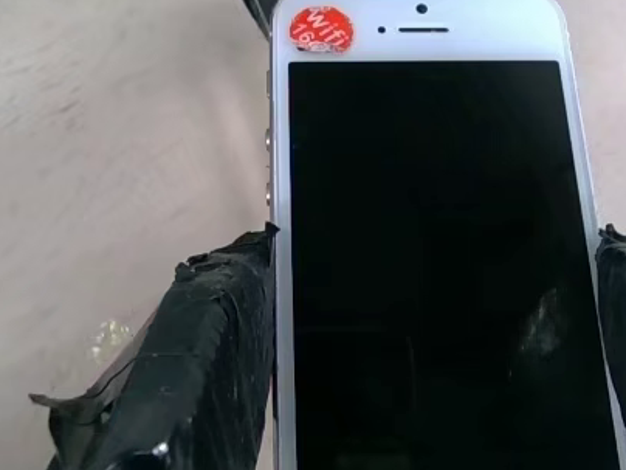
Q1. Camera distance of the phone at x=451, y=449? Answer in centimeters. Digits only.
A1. 9.0

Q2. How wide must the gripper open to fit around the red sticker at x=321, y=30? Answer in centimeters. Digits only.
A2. 1.2

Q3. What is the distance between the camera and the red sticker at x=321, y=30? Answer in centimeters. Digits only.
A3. 11.8

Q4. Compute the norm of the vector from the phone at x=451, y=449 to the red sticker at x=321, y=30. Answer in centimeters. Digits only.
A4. 7.9

